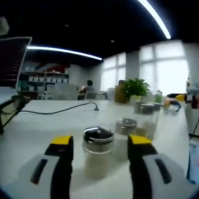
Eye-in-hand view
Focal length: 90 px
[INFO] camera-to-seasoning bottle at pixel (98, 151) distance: 98 mm
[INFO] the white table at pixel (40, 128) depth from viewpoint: 249 mm
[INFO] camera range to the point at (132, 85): 1029 mm
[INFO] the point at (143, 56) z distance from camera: 2514 mm
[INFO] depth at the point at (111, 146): 106 mm
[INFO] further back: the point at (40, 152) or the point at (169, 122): the point at (169, 122)
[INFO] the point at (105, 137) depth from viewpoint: 104 mm
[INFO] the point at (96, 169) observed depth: 116 mm
